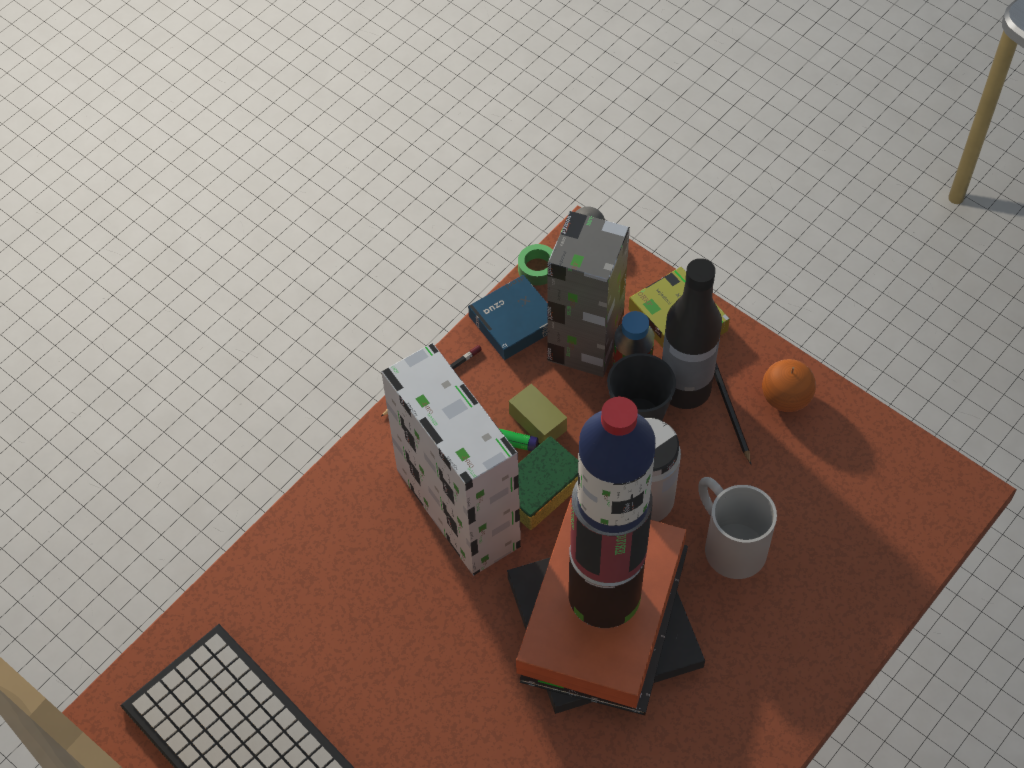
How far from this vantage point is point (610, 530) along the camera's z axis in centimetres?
150.3

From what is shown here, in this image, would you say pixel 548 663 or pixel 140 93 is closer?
pixel 548 663

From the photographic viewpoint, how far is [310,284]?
294.7 centimetres

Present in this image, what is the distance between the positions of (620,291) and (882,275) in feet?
3.92

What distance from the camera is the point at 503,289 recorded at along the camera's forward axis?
6.456ft

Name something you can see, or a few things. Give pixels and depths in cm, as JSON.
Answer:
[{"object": "bottle", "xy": [615, 467], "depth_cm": 141.0}, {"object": "mug", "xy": [739, 521], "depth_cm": 181.8}]

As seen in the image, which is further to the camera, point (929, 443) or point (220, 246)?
point (220, 246)

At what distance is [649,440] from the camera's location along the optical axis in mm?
1419

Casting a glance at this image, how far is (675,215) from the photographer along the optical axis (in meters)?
3.01

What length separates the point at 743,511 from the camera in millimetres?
1797

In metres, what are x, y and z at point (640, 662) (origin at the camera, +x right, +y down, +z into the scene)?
(0.129, 0.279, 1.676)

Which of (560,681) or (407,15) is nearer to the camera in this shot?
(560,681)

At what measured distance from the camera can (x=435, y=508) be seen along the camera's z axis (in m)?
1.80

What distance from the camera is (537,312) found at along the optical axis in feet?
6.40

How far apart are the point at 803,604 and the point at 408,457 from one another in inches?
17.65

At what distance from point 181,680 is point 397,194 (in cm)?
147.8

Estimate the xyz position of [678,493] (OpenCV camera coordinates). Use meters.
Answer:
(0.184, 0.121, 1.849)

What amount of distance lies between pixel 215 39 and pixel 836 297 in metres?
1.30
